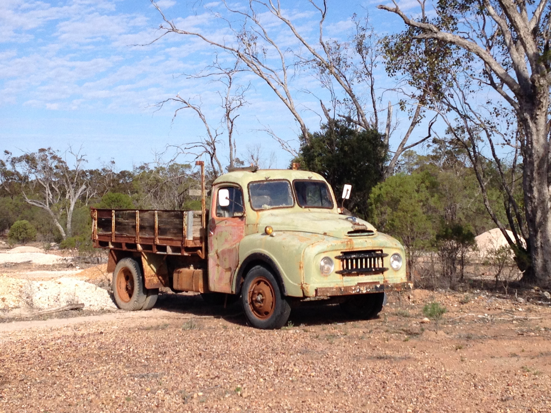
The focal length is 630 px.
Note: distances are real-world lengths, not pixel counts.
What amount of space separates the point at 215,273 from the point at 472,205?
75.9 ft

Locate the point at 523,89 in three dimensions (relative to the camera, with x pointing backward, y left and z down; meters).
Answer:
(-12.07, -4.75, -2.24)

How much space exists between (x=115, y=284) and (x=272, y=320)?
4822 millimetres

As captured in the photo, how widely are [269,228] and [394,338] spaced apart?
224cm

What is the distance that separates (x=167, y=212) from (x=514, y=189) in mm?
12467

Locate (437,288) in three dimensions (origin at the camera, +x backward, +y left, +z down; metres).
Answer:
(-12.62, -3.24, 1.64)

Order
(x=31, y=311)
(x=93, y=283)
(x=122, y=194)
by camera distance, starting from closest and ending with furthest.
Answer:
(x=31, y=311), (x=93, y=283), (x=122, y=194)

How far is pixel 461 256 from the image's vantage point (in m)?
14.0

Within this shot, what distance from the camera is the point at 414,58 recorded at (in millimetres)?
14336

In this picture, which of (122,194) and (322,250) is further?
(122,194)

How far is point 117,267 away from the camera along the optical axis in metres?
12.1

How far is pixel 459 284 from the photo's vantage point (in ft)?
42.4

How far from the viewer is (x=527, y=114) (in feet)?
39.4

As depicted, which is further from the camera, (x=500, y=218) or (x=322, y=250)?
(x=500, y=218)

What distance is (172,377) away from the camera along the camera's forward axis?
20.0 feet

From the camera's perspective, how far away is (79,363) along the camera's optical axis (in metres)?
6.82

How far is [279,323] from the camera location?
837 cm

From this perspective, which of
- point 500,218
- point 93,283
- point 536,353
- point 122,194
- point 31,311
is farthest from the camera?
point 122,194

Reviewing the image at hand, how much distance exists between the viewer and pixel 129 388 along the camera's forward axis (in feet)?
18.7

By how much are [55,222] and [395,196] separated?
32.1 meters

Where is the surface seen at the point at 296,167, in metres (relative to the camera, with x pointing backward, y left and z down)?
(-10.50, -0.35, -0.65)

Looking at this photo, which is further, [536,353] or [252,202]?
[252,202]

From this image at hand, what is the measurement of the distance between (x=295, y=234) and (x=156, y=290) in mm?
4079
